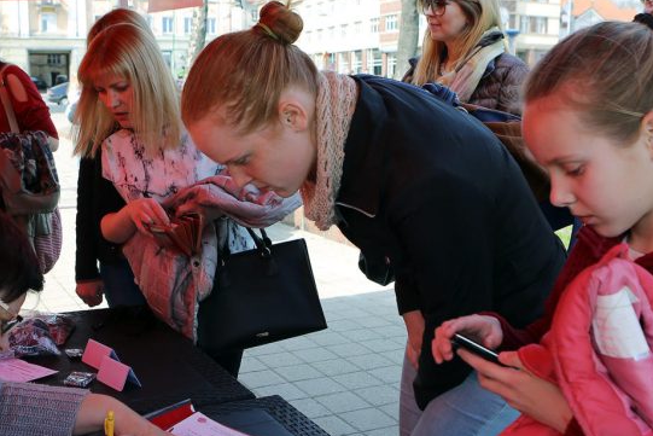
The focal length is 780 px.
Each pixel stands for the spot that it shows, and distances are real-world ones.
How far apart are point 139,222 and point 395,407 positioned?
6.44 feet

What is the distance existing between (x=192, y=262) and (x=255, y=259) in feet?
0.56

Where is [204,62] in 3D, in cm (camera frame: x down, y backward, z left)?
(-30, -148, 24)

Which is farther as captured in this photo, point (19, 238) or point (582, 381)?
point (19, 238)

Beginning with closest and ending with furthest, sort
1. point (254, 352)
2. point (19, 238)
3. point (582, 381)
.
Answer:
point (582, 381) → point (19, 238) → point (254, 352)

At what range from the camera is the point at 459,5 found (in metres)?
3.05

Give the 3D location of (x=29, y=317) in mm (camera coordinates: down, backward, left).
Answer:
(275, -2077, 824)

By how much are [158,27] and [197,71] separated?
48.2 m

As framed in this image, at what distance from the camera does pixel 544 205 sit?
194cm

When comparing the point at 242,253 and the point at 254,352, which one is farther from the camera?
the point at 254,352

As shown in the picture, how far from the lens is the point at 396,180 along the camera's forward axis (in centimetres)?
136

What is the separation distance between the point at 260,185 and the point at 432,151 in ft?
1.29

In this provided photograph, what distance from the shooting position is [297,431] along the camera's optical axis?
152 centimetres

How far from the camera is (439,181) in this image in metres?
1.33

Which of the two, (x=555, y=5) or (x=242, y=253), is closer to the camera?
(x=242, y=253)

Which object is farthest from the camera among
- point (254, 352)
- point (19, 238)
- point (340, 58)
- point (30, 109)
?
point (340, 58)

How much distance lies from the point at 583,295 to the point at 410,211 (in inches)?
18.5

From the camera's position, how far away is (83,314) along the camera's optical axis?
2.34 meters

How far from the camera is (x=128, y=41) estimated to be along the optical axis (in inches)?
89.2

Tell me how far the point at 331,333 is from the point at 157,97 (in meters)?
2.70

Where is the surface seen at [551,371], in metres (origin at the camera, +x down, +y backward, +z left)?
(0.20, -1.04, -0.29)

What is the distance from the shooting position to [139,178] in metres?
2.24

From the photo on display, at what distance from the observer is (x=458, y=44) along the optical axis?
10.2ft
